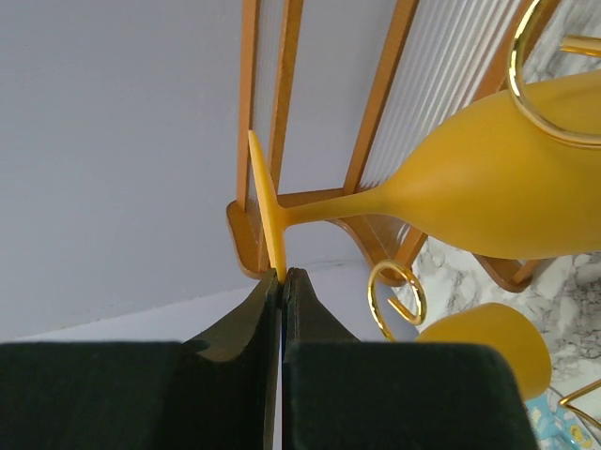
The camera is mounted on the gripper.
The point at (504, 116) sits 0.141 metres from the camera.
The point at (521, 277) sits 0.395 metres from the camera.
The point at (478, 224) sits 0.147 metres from the camera.
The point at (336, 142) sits 0.553 metres from the camera.
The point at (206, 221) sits 0.569 metres from the camera.
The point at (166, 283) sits 0.627 metres from the camera.
